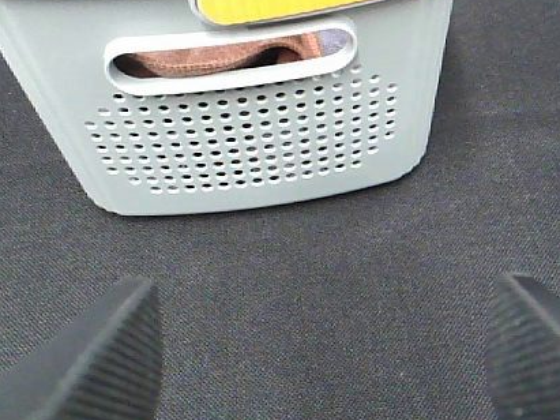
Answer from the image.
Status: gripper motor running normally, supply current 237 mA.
Input: Next: pixel (555,360) or pixel (518,251), which is closer to the camera? Use a full sentence.
Output: Comparing pixel (555,360) with pixel (518,251), the nearer to the camera is pixel (555,360).
Input: How much is the distance from pixel (192,364) to the grey basket at (255,145)? Use a full sentence.
Output: The estimated distance from the grey basket at (255,145) to pixel (192,364) is 5.0 inches.
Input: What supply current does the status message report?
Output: 237 mA
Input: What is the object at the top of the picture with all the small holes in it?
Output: It is a light grey plastic basket with a handle slot.
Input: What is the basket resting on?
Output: The basket is resting on a dark, woven-looking fabric surface.
Input: Work out how far the grey basket at (255,145) is from the camera's viewpoint. Use a full sentence.
Output: From the lens, the grey basket at (255,145) is about 15.0 inches away.
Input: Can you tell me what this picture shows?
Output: It shows a light grey perforated basket with a yellow item at its top edge and something brownish-orange inside, sitting on dark fabric, with ridged gripper fingers at the lower corners.
